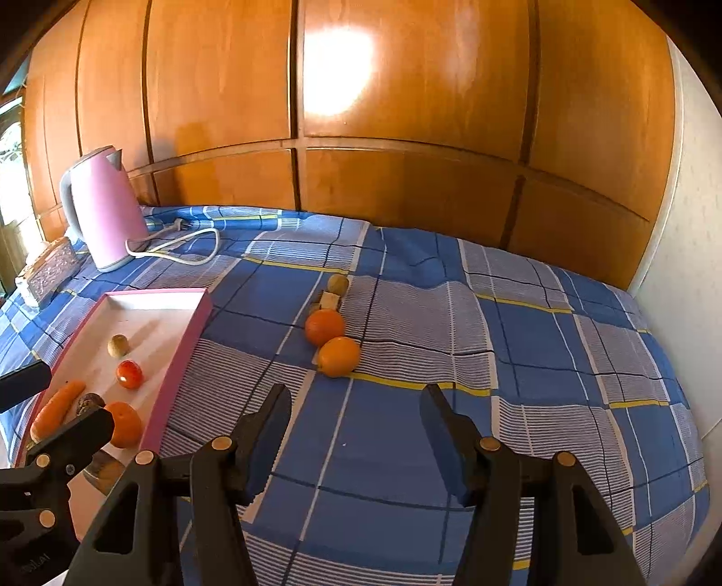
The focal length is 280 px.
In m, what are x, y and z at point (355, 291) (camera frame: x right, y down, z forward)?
(0.001, -0.028, 0.340)

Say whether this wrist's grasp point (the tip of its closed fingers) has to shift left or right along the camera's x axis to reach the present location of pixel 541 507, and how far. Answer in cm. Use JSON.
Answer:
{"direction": "right", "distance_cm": 5.4}

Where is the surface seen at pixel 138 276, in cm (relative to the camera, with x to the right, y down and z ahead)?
(-36.0, -6.2, 35.6)

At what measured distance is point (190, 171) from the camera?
1.491 feet

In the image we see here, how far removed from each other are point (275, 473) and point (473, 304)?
271 millimetres

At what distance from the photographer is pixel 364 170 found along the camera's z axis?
1.387 feet

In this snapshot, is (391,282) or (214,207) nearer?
(391,282)

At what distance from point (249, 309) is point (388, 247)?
0.707 feet

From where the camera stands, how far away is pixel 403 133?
36.8cm

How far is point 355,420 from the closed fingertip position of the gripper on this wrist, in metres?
0.097

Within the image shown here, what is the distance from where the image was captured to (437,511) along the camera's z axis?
15.1 cm

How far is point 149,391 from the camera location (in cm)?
20.7

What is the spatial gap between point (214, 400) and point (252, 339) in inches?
3.19

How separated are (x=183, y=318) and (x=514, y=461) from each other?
0.337m

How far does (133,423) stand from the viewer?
160 millimetres

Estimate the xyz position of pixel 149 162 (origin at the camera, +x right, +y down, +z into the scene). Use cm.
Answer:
(-48.5, -35.8, 44.6)

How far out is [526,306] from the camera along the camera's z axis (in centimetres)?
32.7

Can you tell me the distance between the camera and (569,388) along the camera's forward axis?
228 mm

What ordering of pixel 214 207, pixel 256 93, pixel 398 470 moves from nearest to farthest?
pixel 398 470
pixel 256 93
pixel 214 207

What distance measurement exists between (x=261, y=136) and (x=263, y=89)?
0.309 ft

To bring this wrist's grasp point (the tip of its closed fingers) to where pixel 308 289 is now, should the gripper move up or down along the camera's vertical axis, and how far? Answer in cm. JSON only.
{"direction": "up", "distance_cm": 6.8}

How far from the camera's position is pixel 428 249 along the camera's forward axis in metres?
0.401

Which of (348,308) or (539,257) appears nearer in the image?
(348,308)

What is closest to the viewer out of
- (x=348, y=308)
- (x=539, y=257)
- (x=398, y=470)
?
(x=398, y=470)

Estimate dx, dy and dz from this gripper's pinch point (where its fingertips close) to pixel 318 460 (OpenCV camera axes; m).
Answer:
(-0.028, 0.071, 0.054)

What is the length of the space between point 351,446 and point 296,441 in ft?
0.138

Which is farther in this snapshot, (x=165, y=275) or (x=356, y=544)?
(x=165, y=275)
